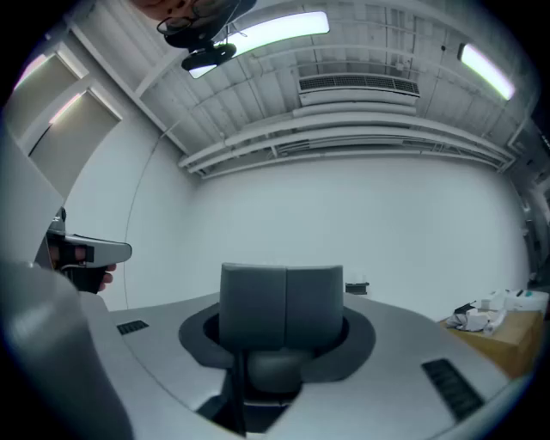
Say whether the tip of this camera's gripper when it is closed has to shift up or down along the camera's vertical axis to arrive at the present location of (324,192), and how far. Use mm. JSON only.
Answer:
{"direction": "up", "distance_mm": 367}

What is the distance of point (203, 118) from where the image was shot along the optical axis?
141.8cm

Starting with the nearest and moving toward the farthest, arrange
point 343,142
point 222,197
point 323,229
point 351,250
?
point 351,250 < point 323,229 < point 343,142 < point 222,197

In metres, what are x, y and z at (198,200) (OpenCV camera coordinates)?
(-1.277, -0.334, 1.928)

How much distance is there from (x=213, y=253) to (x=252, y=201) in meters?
0.78

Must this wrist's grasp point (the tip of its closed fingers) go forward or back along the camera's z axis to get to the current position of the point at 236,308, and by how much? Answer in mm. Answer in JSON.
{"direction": "back", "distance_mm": 49}

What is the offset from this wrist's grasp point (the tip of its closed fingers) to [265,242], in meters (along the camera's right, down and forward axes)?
(-0.103, 0.164, 1.176)

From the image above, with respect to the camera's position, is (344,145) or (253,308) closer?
(253,308)

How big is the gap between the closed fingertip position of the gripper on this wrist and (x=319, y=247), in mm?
1095

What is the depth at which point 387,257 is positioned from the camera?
894 millimetres

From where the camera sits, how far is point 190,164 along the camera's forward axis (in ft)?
6.05

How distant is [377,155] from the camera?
133.0 cm

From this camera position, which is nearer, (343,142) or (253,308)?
(253,308)

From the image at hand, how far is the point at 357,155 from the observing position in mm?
1418

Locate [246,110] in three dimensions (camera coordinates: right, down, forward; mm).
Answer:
(-411, -1480, 1404)

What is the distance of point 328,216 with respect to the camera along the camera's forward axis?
1.21 m

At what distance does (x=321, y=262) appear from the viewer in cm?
105.2

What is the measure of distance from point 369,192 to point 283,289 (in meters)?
1.52

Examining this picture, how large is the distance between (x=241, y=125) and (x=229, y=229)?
1488 millimetres

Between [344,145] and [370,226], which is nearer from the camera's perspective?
[370,226]

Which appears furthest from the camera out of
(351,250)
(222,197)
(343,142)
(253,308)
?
(222,197)

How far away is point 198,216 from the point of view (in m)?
1.76

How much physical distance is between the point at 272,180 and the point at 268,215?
0.52 meters

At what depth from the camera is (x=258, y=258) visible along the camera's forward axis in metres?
1.23

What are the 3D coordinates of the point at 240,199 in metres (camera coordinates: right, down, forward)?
(-0.480, -0.277, 1.645)

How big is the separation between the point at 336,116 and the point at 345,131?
0.694ft

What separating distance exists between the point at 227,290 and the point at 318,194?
1408mm
